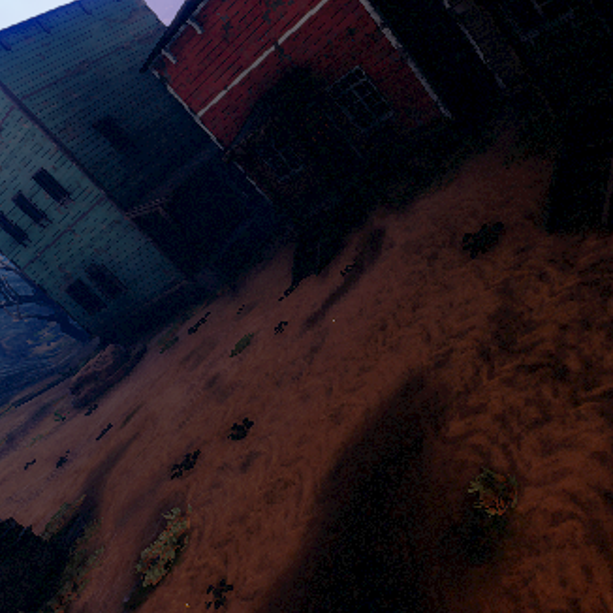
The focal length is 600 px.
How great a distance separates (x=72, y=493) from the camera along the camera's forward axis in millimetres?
16192

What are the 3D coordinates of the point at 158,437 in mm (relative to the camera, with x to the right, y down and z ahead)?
(-3202, 2812, 14453)

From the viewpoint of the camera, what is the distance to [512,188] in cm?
1043

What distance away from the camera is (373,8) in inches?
507

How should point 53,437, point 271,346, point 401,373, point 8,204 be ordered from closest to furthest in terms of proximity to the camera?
1. point 401,373
2. point 271,346
3. point 53,437
4. point 8,204

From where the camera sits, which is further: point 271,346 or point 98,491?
point 98,491

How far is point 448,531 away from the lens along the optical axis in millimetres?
6133

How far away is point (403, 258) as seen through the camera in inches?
472

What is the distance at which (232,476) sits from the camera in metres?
10.4

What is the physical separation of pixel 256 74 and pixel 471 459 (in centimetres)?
1311

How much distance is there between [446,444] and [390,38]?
995 cm

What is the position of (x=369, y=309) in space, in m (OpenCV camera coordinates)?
(1.23, 0.01, 11.41)

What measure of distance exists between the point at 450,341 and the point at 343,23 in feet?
29.3

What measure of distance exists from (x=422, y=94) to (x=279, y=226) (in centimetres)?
990

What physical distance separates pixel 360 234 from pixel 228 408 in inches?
206

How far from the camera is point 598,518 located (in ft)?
16.4

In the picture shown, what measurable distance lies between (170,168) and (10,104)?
5.59 metres

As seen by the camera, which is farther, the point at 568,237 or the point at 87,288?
the point at 87,288

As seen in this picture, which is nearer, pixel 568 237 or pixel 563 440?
pixel 563 440

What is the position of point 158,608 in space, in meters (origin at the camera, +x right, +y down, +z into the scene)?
(-1.91, 3.97, 9.00)

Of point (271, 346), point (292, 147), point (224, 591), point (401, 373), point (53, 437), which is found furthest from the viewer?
point (53, 437)

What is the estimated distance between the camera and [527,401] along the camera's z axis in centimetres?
656

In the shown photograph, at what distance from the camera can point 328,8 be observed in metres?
13.6
